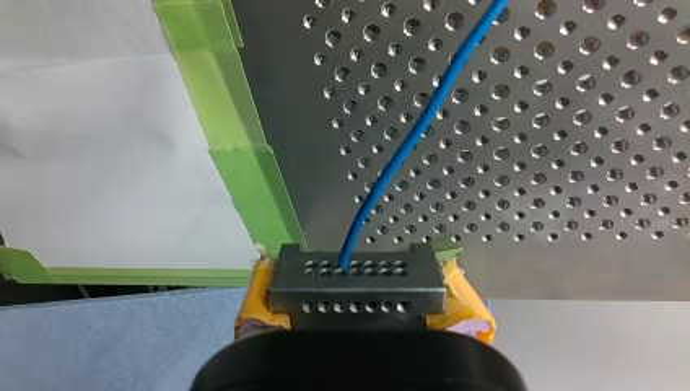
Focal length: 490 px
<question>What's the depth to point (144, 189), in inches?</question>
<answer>Roughly 14.5 inches.</answer>
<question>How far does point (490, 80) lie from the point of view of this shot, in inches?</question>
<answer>That's 10.0 inches.</answer>
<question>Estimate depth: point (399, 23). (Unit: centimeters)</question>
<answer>I'd estimate 24.1 centimeters.</answer>
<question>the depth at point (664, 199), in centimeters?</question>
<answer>That's 28.6 centimeters.</answer>
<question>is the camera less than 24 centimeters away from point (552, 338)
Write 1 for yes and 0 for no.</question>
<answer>0</answer>
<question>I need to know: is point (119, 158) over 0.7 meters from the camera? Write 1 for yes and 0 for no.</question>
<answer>0</answer>
